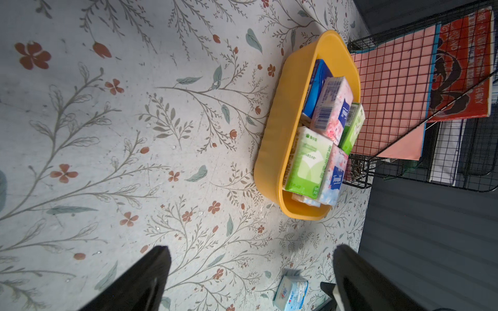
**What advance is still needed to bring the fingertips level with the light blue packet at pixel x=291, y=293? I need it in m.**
0.117 meters

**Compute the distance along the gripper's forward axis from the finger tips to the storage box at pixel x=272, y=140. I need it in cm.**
15.5 centimeters

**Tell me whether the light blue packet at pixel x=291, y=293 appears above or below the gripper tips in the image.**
below

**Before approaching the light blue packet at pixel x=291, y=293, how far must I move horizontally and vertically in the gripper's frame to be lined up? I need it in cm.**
7.9 centimeters to the right, 27.1 centimeters down

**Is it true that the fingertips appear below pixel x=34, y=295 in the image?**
no

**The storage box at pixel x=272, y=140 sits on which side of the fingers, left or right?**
right

